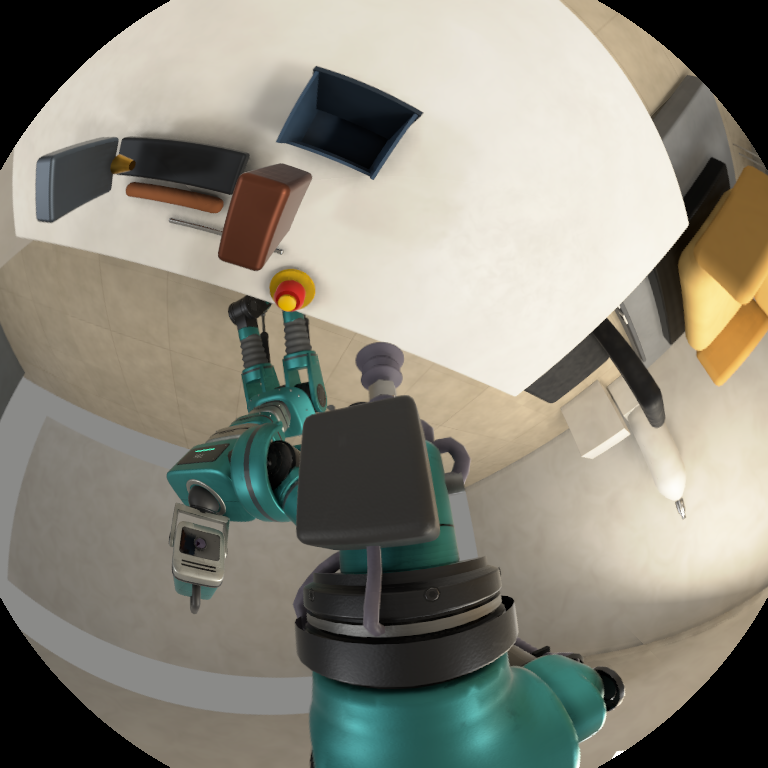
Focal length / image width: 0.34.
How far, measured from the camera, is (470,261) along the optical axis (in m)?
0.443

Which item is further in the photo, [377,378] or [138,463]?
[138,463]

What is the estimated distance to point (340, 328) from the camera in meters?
1.510

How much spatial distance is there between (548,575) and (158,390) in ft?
16.209

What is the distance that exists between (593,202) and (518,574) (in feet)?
14.006

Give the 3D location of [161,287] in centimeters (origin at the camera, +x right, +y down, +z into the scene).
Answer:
(-130.2, -56.5, 109.0)

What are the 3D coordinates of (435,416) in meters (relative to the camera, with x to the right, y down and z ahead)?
(0.464, 0.293, 2.341)

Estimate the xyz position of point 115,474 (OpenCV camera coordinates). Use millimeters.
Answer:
(-4318, 1455, 2494)

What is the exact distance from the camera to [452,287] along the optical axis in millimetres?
487

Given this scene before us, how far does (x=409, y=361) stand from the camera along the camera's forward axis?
1.771 m

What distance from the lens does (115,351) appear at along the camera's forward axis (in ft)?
4.406

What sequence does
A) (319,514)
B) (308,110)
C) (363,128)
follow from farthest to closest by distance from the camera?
(363,128) > (308,110) > (319,514)

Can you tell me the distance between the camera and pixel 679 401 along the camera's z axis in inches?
63.85

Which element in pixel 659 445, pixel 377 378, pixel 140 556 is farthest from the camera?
pixel 140 556

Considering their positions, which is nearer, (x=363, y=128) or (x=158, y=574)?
(x=363, y=128)

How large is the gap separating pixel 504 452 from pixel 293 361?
3.267m

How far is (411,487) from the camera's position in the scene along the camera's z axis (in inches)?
2.03

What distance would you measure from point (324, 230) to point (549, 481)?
3885mm

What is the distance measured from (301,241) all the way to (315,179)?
11.2cm

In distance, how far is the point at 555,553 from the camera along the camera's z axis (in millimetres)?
2476

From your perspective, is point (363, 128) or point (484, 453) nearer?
point (363, 128)

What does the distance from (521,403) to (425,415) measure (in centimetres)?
96.9

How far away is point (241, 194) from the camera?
6.07 inches
